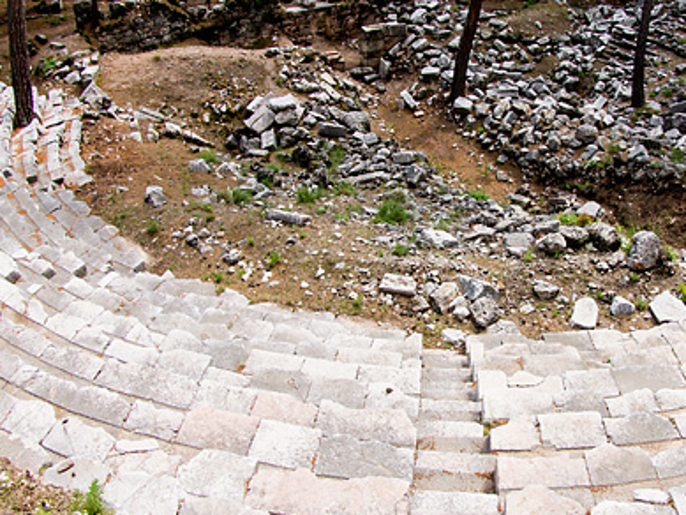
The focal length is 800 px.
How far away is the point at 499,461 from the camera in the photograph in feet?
24.2

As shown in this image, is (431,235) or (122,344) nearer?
(122,344)

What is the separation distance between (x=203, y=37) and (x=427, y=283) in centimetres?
1536

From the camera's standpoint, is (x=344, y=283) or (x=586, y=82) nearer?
(x=344, y=283)

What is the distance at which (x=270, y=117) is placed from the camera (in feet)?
61.6

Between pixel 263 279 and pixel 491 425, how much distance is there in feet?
18.3

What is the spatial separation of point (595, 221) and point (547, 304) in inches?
140

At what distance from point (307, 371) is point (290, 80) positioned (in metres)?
12.7

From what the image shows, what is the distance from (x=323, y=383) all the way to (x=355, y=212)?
6.87m

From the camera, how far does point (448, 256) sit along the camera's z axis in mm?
13323

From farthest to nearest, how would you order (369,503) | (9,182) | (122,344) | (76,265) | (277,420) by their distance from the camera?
1. (9,182)
2. (76,265)
3. (122,344)
4. (277,420)
5. (369,503)

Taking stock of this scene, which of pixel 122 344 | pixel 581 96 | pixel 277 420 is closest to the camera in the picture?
pixel 277 420

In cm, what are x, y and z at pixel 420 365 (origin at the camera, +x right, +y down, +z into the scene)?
(96, 132, 974)

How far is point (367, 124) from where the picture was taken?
19.5m

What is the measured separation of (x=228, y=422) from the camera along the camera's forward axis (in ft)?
25.8

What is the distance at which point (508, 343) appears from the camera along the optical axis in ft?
34.9

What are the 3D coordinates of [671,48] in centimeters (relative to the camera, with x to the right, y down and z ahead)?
(997, -638, 2307)

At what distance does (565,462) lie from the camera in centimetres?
731

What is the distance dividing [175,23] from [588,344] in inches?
724

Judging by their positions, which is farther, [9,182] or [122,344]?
[9,182]

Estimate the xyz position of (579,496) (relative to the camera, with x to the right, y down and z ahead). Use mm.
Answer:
(2137, 2162, 7042)

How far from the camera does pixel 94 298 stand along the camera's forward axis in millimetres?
11273

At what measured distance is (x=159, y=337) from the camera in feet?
32.7
